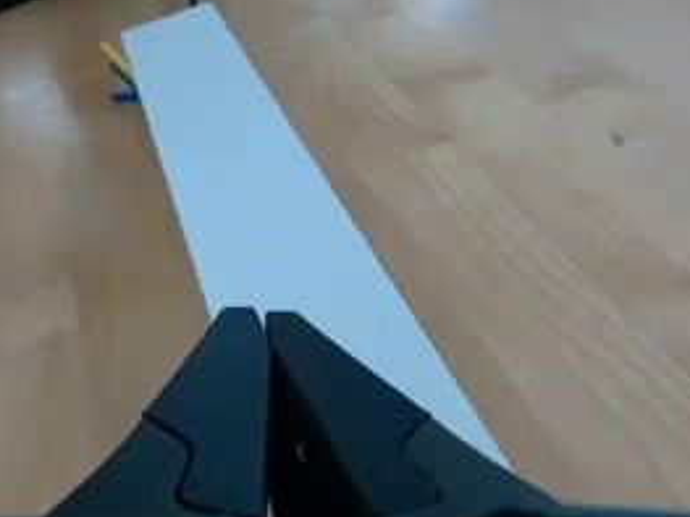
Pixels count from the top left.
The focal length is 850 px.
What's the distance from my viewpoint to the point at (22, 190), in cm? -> 44.0
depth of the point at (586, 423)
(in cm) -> 27.3
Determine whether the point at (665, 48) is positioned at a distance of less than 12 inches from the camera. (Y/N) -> N
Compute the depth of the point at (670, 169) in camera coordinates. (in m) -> 0.372
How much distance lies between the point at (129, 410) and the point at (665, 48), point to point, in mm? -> 324
